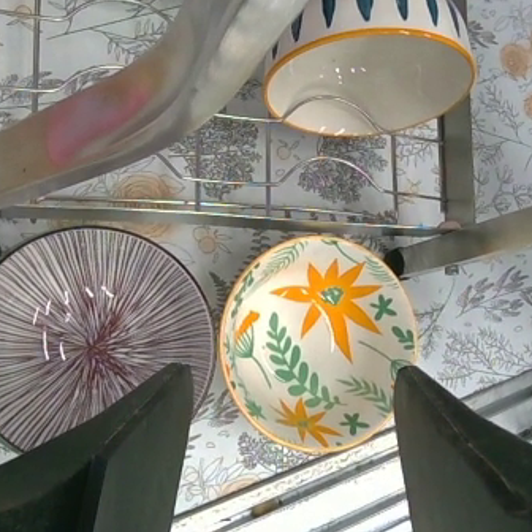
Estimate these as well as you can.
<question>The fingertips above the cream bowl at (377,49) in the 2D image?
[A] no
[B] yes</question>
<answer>[A] no</answer>
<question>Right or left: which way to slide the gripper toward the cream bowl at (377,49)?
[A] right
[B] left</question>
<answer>[A] right</answer>
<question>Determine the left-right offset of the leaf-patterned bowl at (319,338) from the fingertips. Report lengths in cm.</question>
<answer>Right by 1.2 cm</answer>
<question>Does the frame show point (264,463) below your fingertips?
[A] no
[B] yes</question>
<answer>[B] yes</answer>
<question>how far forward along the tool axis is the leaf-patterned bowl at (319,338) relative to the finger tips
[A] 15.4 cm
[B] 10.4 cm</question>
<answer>[A] 15.4 cm</answer>
